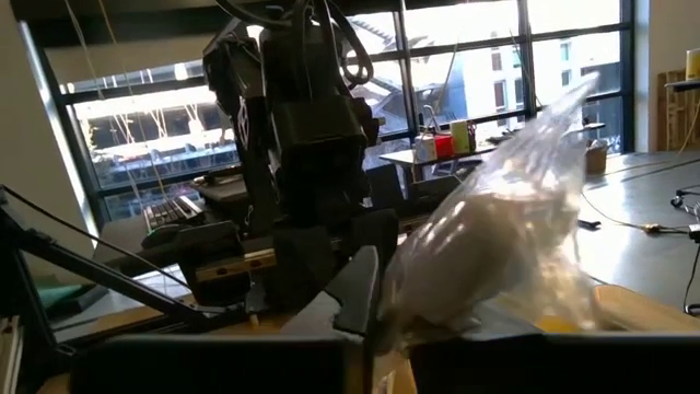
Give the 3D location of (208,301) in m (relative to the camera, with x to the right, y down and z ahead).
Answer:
(-0.096, 0.068, 0.227)

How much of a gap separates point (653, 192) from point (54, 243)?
4203 millimetres

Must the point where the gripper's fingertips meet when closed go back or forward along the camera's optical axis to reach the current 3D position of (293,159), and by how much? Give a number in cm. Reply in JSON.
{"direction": "forward", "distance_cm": 9.3}

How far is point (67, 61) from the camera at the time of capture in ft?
9.063

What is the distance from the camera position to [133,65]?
9.503ft

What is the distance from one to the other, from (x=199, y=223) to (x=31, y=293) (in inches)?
20.44

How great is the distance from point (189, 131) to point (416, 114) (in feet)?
7.178

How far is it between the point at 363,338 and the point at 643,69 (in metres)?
5.789

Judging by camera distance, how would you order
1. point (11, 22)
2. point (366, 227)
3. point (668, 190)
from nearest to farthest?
point (366, 227), point (11, 22), point (668, 190)

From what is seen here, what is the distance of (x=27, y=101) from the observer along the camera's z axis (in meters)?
2.589

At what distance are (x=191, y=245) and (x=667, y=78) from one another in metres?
5.873

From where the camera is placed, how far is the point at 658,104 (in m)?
4.372

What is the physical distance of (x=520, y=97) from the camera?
161.06 inches

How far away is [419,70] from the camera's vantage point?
3639mm

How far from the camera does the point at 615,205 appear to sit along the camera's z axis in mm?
3081

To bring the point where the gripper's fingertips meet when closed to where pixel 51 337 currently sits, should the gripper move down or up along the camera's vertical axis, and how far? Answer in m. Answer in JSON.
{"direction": "down", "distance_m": 0.195}

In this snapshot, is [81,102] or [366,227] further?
[81,102]

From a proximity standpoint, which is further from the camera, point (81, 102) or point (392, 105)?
point (392, 105)

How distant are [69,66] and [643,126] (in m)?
6.233

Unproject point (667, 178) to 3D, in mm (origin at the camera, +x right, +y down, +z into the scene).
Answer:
(3125, -174, 3531)

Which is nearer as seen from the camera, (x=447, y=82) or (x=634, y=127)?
(x=447, y=82)

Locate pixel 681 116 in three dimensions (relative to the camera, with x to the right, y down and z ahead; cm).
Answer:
(397.9, -97.6, 430.2)

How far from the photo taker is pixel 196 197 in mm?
1317

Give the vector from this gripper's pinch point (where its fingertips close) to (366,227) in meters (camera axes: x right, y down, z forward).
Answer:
(-0.005, 0.000, 0.102)

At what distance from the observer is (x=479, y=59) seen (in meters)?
3.864

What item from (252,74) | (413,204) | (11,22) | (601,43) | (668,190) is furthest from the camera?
(601,43)

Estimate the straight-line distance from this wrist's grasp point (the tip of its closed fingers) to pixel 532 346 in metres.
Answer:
0.070
